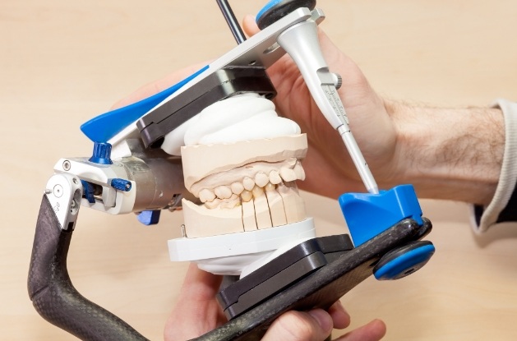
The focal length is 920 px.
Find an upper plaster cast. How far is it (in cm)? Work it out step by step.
Pixel: (231, 123)
Edges: (165, 136), (293, 122)
Size in the image = √((293 - 165)² + (136 - 122)²) = 129 px
True size ≈ 6.3 cm
Depth = focal length × true size / size in the image = 920 × 6.3 / 129 = 44.9 cm
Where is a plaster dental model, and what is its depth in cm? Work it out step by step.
Pixel: (242, 179)
Edges: (231, 97), (252, 268)
Size in the image = √((252 - 231)² + (268 - 97)²) = 172 px
True size ≈ 8.3 cm
Depth = focal length × true size / size in the image = 920 × 8.3 / 172 = 44.4 cm
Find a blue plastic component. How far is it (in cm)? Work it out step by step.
Pixel: (128, 114)
Edges: (87, 135), (207, 68)
Size in the image = √((207 - 87)² + (135 - 68)²) = 137 px
True size ≈ 7.1 cm
Depth = focal length × true size / size in the image = 920 × 7.1 / 137 = 47.7 cm
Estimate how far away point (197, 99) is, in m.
0.457
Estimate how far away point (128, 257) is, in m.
0.607
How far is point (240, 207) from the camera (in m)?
0.447
